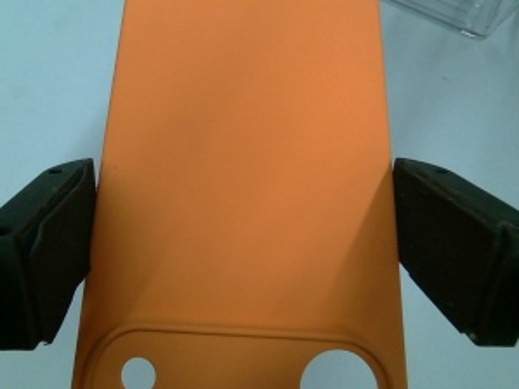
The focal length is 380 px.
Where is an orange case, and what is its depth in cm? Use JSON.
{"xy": [242, 280], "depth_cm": 8.3}
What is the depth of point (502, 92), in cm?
24.3
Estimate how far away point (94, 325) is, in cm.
8.2
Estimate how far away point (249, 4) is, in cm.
10.2
